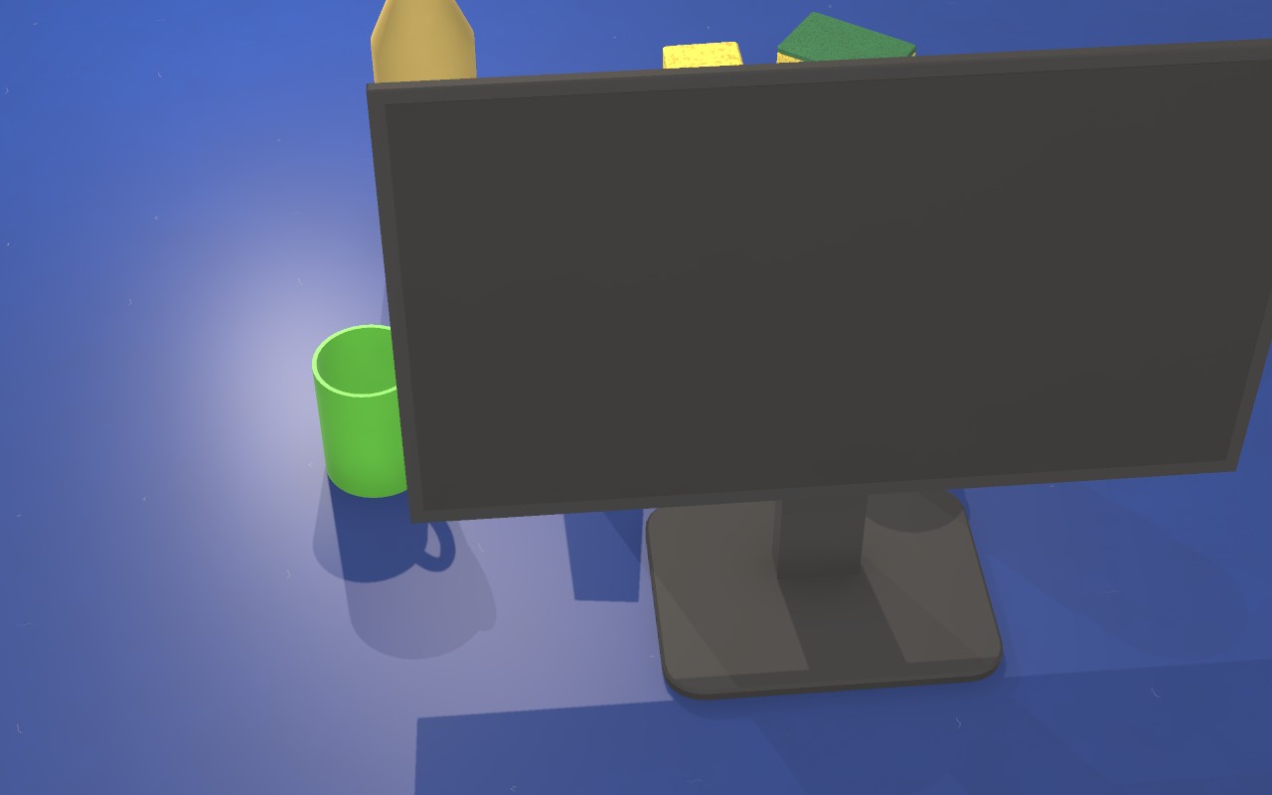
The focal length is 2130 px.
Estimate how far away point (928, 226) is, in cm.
120.1
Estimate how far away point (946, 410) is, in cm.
130.2
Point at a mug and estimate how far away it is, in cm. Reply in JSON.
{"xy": [360, 419], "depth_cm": 142.7}
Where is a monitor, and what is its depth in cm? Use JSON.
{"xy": [824, 321], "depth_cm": 124.3}
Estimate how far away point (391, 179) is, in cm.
114.7
